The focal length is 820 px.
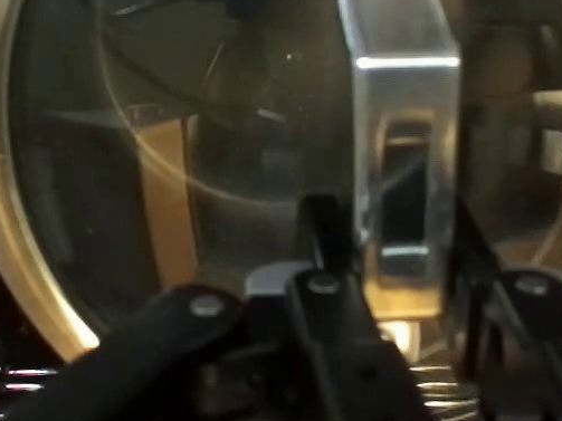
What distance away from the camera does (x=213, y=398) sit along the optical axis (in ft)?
0.39

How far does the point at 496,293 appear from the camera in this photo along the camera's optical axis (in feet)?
0.43

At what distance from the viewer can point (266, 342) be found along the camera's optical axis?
12.3cm

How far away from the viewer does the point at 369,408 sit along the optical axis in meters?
0.09

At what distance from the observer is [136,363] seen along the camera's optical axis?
10.8 cm

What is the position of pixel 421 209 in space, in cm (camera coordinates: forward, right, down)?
(13.8, 2.3, 0.0)

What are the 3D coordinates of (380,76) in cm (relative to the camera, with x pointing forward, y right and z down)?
(12.8, 1.5, -2.1)

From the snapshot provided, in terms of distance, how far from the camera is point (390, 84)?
0.422 ft

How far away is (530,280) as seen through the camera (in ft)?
0.44

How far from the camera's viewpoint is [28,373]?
0.43m

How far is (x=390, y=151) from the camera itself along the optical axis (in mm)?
134

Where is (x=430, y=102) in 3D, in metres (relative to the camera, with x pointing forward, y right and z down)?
(0.130, 0.024, -0.017)

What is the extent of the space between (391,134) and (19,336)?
340 mm
